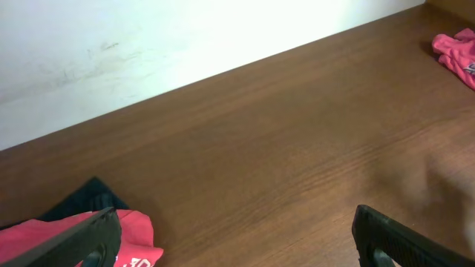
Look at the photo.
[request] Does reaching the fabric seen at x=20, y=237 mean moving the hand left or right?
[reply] Pretty sure it's left.
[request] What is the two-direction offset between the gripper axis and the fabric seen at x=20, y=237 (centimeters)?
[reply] Go 29.6 centimeters left and 19.8 centimeters down.
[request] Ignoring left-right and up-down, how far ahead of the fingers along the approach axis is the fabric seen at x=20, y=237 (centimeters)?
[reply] 15.8 centimeters from the fingertips.
